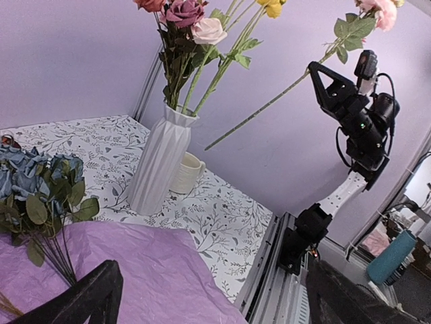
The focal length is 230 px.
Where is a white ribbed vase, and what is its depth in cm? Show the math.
Location: (156, 169)
Endpoints: (141, 155), (177, 169)
Size in the image = sqrt((177 - 141)**2 + (169 - 155)**2) = 39 px
Actual size ~ 7.5 cm
Distance = focal length * actual size / size in the image = 230 * 7.5 / 39 = 44.2 cm
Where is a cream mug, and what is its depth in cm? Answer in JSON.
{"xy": [185, 172], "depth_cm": 58.4}
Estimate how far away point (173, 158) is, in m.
0.426
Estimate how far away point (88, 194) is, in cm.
44.3
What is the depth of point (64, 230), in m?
0.320
